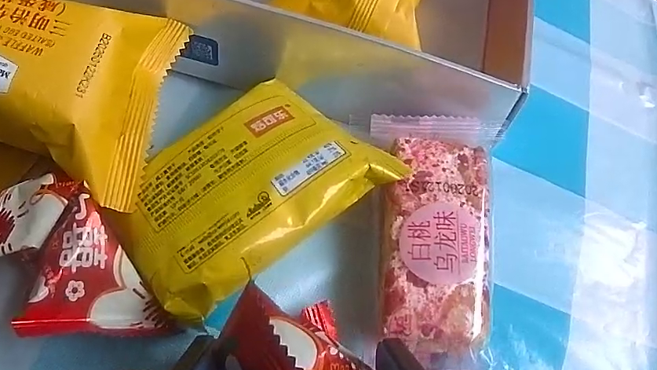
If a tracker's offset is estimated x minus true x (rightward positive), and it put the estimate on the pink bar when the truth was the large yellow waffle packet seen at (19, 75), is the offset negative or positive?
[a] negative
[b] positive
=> [b]
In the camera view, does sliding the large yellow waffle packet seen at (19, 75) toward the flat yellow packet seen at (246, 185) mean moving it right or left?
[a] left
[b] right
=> [b]
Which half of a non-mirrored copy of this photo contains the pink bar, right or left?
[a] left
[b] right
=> [b]
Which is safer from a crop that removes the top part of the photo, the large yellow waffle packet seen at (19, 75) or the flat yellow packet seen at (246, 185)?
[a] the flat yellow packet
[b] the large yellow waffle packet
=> [a]
